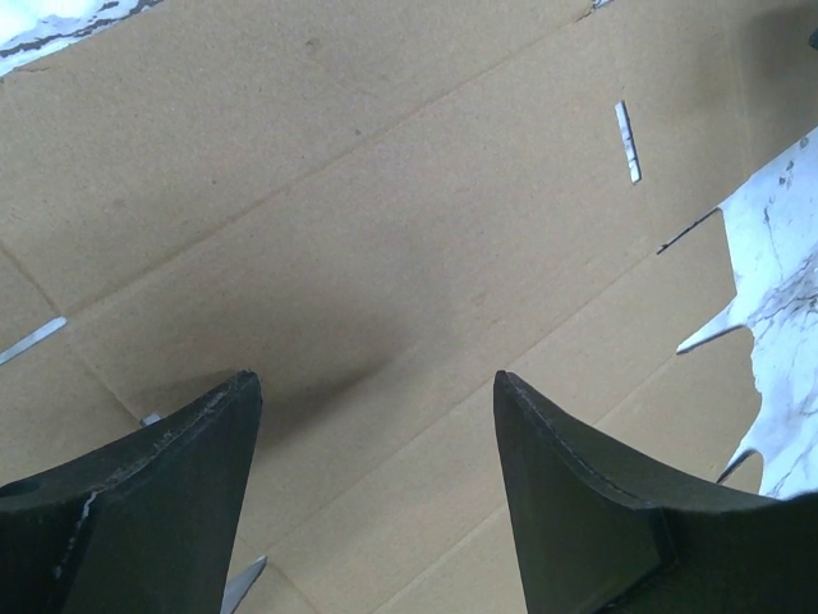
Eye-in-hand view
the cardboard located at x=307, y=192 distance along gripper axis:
3.8 cm.
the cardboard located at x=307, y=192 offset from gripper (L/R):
Left by 1.7 cm.
